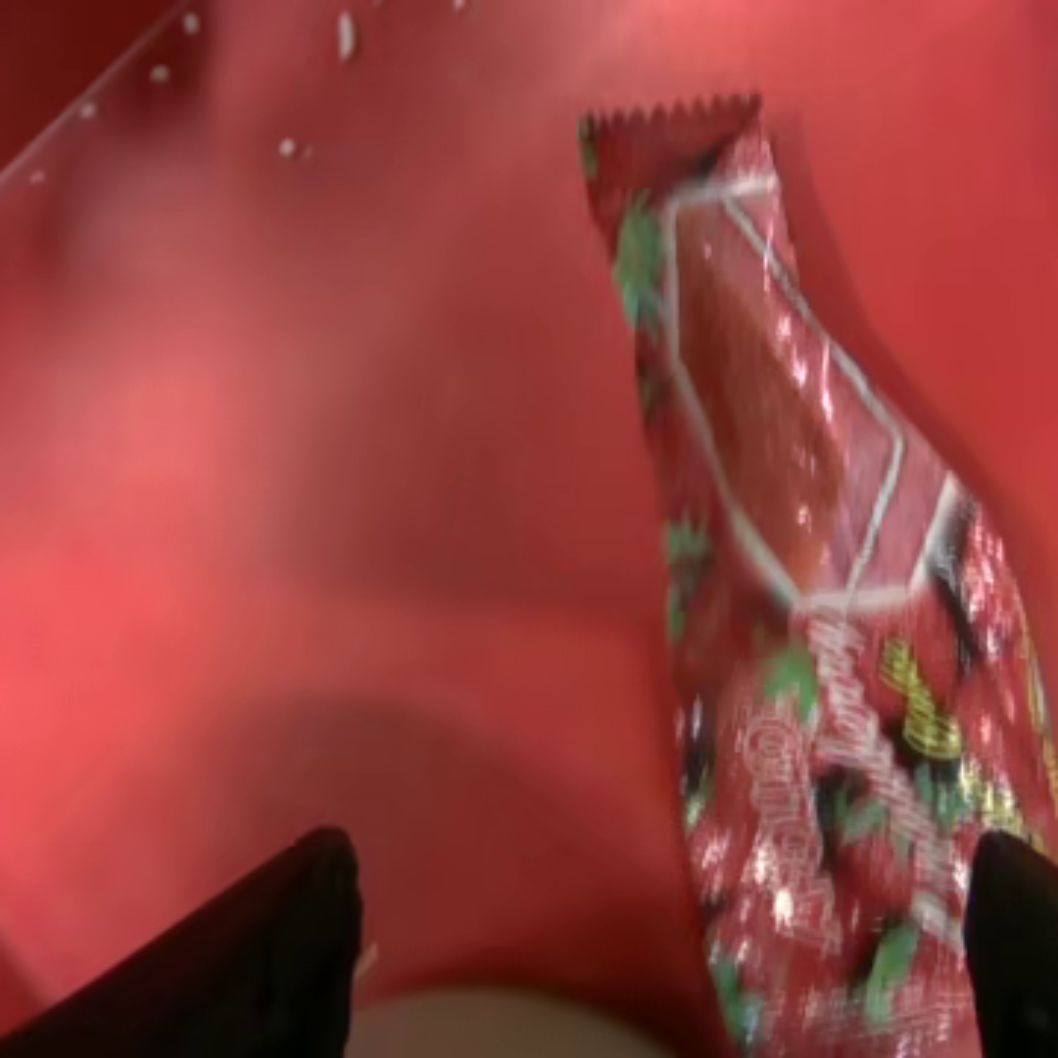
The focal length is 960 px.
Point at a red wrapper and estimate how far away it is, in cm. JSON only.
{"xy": [868, 750], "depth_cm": 13.4}
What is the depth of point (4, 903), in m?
0.165
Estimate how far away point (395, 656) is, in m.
0.149
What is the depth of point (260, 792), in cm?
15.5
